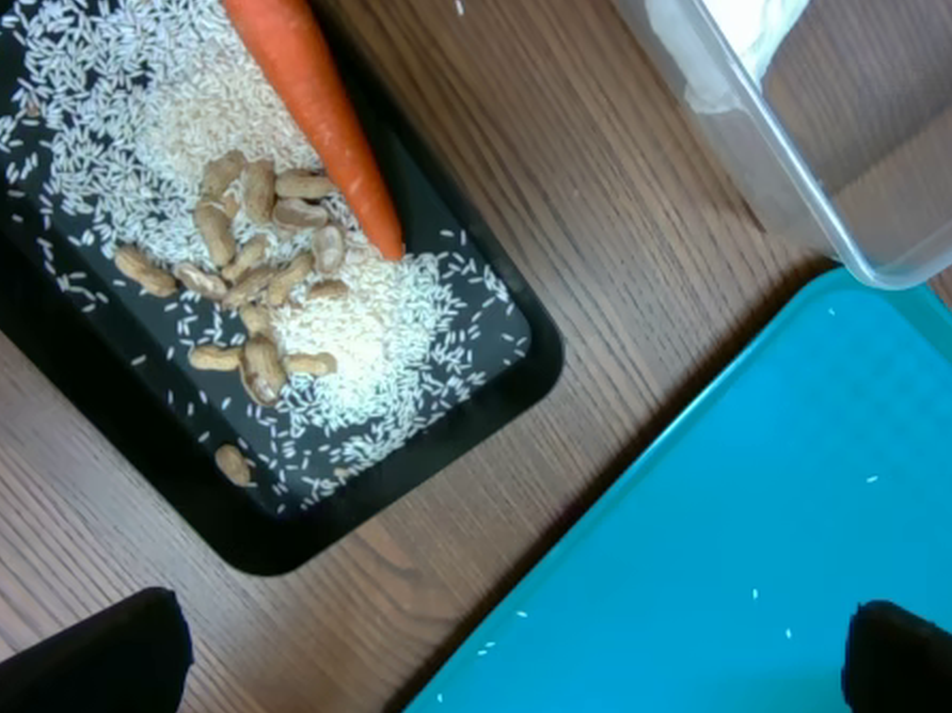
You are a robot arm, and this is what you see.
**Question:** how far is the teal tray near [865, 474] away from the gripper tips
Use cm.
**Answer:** ~34.5cm.

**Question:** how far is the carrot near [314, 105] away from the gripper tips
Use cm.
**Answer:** ~25.3cm.

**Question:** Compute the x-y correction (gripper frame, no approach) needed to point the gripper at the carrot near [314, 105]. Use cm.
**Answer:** 8.4cm left, 4.9cm up.

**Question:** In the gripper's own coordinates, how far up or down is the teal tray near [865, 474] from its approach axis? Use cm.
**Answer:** 14.2cm down.

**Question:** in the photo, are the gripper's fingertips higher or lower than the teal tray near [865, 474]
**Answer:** Lower.

